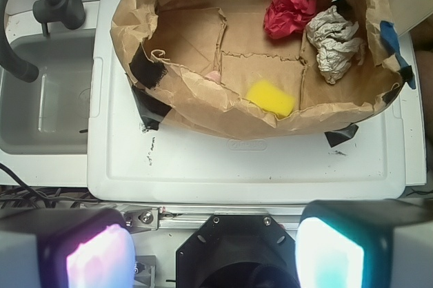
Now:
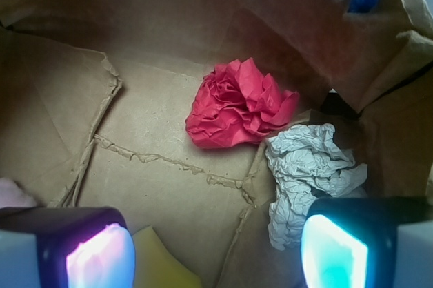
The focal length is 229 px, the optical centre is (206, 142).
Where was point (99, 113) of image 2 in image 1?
[219, 38]
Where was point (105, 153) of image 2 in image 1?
[226, 57]
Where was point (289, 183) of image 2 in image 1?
[323, 41]
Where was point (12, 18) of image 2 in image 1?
[162, 3]
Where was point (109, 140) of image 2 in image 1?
[227, 51]
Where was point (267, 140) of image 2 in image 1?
[307, 25]
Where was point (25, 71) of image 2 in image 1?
[174, 29]
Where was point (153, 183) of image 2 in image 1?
[254, 66]
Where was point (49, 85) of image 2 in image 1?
[189, 33]
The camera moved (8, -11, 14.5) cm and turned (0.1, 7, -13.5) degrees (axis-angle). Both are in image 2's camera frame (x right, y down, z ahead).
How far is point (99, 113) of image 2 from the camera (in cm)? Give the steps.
Same point in image 1: (219, 38)
Lens distortion: small
Without the rotation = (219, 38) rotated by (-0.1, -7, 13.5) degrees = (215, 42)
Shift in x = 215 - 99 = 116 px
Pixels from centre = 215 - 206 = 9 px
Depth = (focal length * move right - pixels from centre * move ahead) / shift = (229 * 8 - 9 * 14.5) / 116 = (1832 - 130.5) / 116 = 1701.5 / 116 = 14.7 cm
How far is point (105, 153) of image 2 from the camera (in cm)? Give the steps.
Same point in image 1: (226, 57)
Lens distortion: small
Without the rotation = (226, 57) rotated by (-0.1, -7, 13.5) degrees = (217, 62)
Shift in x = 217 - 105 = 112 px
Pixels from centre = 217 - 206 = 11 px
Depth = (focal length * move right - pixels from centre * move ahead) / shift = (229 * 8 - 11 * 14.5) / 112 = (1832 - 159.5) / 112 = 1672.5 / 112 = 14.9 cm
